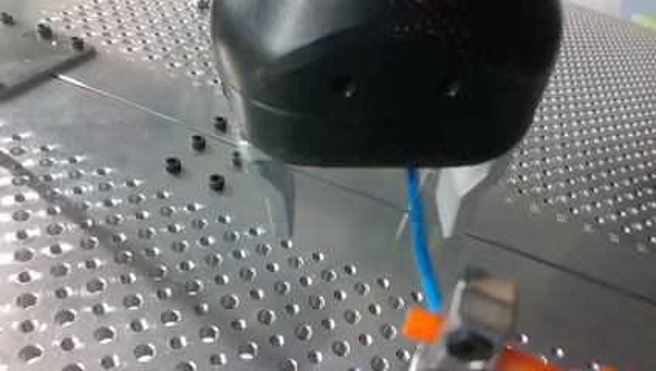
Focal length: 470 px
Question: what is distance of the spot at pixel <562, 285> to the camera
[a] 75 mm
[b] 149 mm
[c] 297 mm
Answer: [c]

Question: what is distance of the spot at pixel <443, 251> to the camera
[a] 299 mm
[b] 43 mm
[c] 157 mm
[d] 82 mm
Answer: [a]

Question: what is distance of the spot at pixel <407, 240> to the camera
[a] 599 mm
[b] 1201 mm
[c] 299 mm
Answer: [c]

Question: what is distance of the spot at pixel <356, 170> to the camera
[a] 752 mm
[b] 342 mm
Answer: [b]

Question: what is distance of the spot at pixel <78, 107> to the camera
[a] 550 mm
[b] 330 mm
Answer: [b]

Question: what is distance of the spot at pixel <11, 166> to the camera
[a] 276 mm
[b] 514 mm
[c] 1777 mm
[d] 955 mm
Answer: [a]

